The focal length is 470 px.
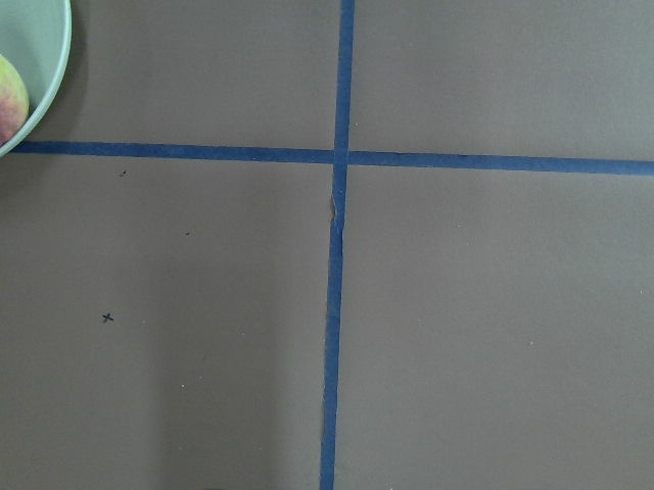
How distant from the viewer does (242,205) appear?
0.347 meters

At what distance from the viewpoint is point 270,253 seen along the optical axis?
346mm

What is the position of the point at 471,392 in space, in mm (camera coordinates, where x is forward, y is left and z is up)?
(343, -104, -108)

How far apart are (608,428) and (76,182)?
0.429 m

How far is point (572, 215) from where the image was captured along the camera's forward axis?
34.3 cm

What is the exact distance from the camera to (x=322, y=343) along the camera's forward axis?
1.132ft

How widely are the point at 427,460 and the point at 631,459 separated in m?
0.147

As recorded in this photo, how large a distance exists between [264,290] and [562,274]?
21.7 cm

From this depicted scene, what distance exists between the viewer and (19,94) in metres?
0.312

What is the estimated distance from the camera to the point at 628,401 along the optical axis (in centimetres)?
34.1

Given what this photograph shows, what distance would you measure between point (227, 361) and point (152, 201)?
0.427 ft

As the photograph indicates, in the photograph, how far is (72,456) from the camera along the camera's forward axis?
1.140ft

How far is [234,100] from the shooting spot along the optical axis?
0.348 m

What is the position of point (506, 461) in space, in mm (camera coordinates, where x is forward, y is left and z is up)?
(342, -129, -158)

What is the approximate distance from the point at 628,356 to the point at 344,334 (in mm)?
206

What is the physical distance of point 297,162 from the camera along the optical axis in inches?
13.64

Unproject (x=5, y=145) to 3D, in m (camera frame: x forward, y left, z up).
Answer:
(0.317, 0.217, 0.066)

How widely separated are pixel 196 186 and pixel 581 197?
0.281 metres
